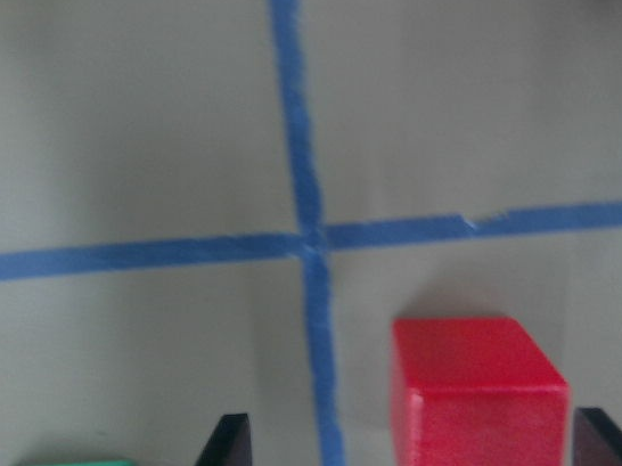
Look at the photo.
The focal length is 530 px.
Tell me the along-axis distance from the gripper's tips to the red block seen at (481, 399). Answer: Estimated 7 mm.
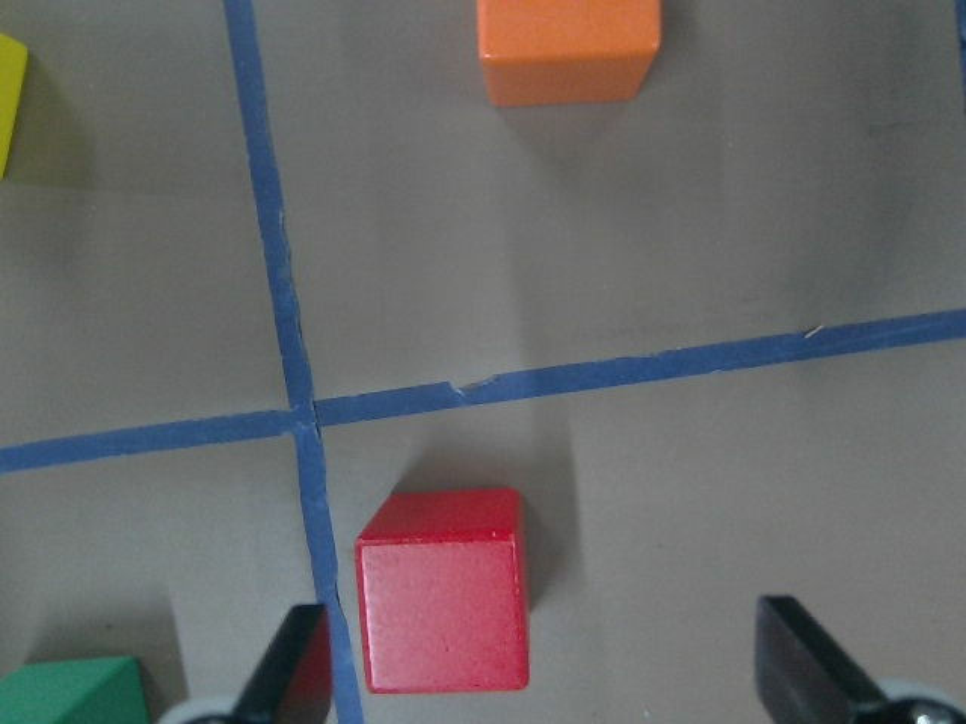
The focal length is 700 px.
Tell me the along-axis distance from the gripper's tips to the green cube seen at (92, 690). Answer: Estimated 77 mm.
